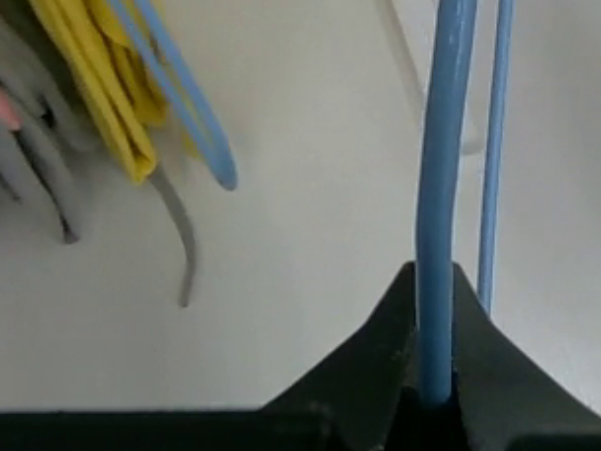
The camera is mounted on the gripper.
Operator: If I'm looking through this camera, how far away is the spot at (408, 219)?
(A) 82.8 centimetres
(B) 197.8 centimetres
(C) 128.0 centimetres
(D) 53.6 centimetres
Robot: (D)
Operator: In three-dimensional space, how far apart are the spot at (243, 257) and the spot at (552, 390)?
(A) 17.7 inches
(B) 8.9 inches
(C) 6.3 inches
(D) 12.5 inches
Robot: (A)
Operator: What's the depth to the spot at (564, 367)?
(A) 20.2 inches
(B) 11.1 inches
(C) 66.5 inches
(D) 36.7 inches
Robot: (A)
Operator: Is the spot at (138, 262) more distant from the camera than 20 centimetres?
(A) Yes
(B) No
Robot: (A)
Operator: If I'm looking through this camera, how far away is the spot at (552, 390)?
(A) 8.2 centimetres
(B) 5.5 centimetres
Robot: (A)
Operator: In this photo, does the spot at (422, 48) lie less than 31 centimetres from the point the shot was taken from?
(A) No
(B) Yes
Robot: (A)
